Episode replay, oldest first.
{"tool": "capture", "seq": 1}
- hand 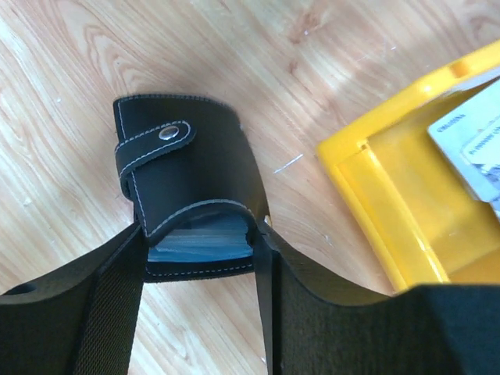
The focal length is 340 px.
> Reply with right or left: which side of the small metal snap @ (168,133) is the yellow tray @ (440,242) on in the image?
right
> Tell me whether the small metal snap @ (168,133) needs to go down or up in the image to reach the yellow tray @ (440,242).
down
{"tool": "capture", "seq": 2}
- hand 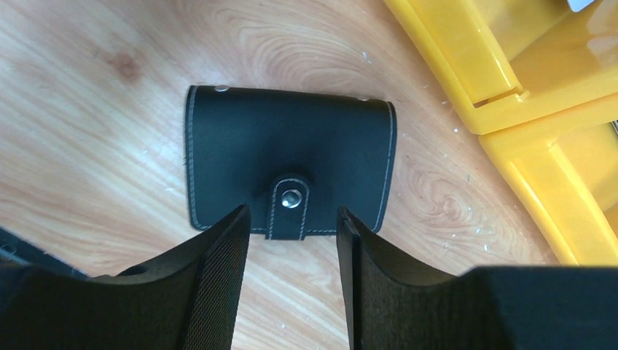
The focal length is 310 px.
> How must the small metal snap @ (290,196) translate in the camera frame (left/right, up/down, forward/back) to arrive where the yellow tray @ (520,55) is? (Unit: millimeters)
right by 127 millimetres, up by 77 millimetres and forward by 14 millimetres
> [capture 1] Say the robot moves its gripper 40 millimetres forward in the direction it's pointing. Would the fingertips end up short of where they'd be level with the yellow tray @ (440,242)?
no
